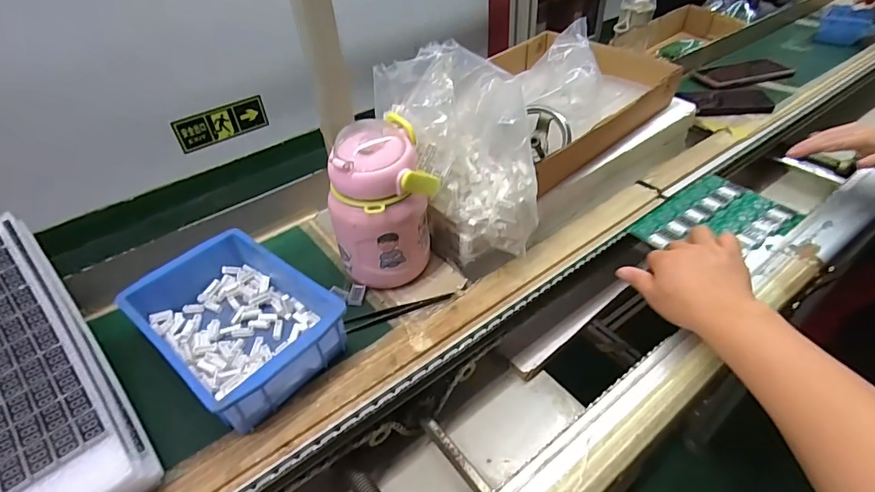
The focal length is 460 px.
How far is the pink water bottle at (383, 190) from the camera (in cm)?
47.3
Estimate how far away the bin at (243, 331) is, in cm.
44.1
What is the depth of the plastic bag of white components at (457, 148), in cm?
50.3
